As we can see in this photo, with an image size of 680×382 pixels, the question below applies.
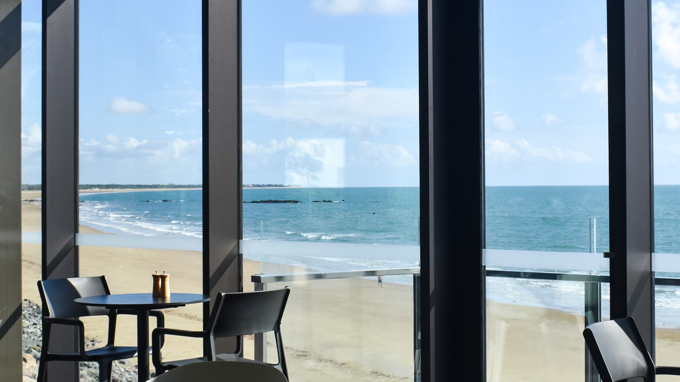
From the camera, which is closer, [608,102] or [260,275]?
[608,102]

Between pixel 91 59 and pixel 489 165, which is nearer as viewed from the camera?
pixel 489 165

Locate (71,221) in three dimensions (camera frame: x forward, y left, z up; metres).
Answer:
(6.44, 1.84, -0.21)

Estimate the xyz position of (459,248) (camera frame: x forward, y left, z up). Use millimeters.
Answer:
(4717, -615, -296)

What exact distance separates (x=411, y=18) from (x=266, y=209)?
144 cm

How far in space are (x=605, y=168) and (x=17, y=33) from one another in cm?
379

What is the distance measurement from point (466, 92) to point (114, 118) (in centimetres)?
286

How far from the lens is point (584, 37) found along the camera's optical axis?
14.8 ft

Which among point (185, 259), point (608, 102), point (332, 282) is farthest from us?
point (185, 259)

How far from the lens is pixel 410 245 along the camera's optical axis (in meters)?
4.97

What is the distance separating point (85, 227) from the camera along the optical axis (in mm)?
6434

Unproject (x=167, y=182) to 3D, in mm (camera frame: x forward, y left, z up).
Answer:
(6533, 1203, 56)

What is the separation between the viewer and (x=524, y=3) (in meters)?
4.65

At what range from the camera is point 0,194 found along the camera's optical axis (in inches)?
231

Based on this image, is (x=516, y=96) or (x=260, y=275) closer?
(x=516, y=96)

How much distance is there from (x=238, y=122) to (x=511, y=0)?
1.91 meters

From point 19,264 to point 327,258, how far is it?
199 cm

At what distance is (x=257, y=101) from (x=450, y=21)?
1525 mm

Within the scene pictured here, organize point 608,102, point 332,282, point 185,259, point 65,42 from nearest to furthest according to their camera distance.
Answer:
point 608,102 → point 332,282 → point 65,42 → point 185,259

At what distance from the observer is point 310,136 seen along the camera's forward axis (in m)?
5.60

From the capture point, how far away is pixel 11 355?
584cm

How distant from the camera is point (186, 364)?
153 inches

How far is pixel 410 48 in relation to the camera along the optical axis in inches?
209
